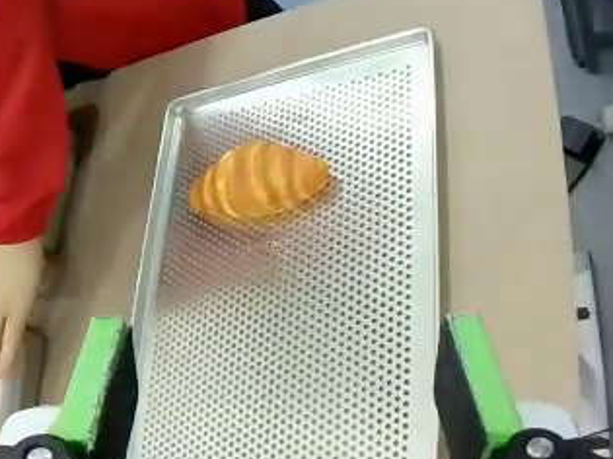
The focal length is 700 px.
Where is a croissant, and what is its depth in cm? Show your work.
Position in the image: (263, 179)
Edge pixels: (248, 142), (266, 216)
Apparent size = √((266 - 248)² + (216 - 142)²) = 76 px
Real size ≈ 6.7 cm
Depth = focal length × real size / apparent size = 700 × 6.7 / 76 = 61.7 cm
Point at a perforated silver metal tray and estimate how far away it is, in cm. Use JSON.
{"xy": [288, 329], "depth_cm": 56.7}
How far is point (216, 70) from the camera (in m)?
0.760
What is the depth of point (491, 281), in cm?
49.4
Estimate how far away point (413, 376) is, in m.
0.489
